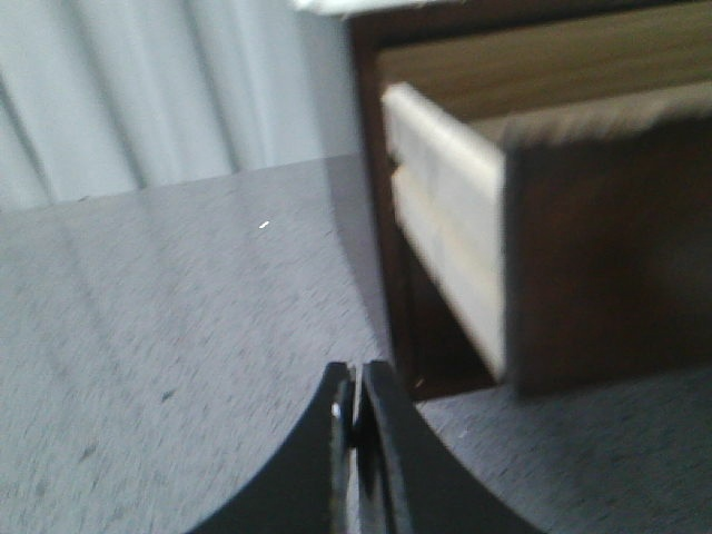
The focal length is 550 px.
Q1. Roughly how far is point (x=108, y=141) from point (x=292, y=95) in the actual scene? Tell me briefly.
A1. About 9.0 inches.

Q2. How much distance separates the camera from point (x=80, y=263)? Tell me briefly.
A2. Roughly 20.9 inches from the viewpoint.

Q3. If I'm looking through this camera, how far away is point (x=496, y=463)? Tell me briefly.
A3. That's 10.5 inches.

Q4. is the camera less than 40 inches away from point (x=96, y=292)
A4. yes

